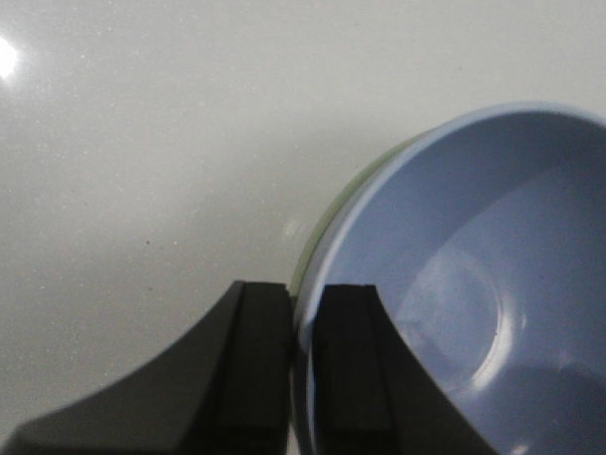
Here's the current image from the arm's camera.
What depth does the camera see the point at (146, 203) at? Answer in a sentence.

Looking through the camera, the point at (146, 203) is about 19.1 cm away.

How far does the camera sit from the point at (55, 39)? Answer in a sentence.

The point at (55, 39) sits 18.7 cm from the camera.

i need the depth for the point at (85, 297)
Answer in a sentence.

Looking through the camera, the point at (85, 297) is about 18.9 cm away.

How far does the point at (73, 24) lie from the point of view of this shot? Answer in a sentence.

The point at (73, 24) appears at a camera distance of 18.8 cm.

